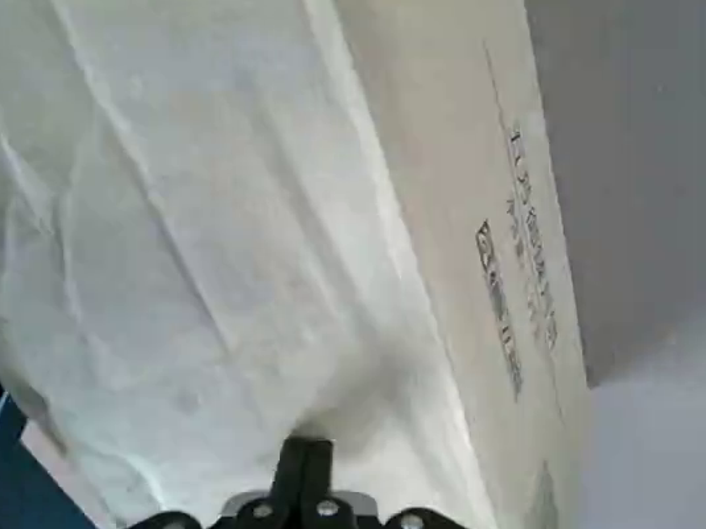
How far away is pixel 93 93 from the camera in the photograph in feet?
0.417

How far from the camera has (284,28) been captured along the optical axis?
0.116 metres

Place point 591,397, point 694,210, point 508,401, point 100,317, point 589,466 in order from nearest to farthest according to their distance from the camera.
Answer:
point 100,317
point 508,401
point 694,210
point 591,397
point 589,466

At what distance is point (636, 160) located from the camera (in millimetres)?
281

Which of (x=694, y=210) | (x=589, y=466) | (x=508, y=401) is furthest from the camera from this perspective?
(x=589, y=466)

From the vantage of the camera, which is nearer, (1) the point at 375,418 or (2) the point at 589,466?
(1) the point at 375,418

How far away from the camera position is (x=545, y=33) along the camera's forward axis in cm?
27.1

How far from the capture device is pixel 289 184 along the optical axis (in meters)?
0.129

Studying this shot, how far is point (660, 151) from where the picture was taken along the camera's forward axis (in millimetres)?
274

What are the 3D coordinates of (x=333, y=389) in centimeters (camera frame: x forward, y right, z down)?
(14.8, -0.6, 3.7)

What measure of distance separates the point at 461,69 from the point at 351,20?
7.2 cm

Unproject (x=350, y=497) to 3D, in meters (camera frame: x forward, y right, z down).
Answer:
(0.132, -0.001, 0.062)

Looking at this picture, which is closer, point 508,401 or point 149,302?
point 149,302

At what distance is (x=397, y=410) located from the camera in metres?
0.151

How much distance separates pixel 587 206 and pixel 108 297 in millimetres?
266

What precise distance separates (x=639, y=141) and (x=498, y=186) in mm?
121

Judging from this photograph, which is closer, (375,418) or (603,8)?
(375,418)

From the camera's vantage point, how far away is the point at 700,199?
0.906ft

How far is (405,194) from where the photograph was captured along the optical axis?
0.444 feet

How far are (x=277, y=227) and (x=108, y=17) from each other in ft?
0.206

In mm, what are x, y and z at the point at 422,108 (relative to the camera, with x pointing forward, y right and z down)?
(149, 20, -45)

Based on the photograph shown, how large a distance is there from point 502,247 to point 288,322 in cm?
10.3

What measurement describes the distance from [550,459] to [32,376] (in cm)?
23.2
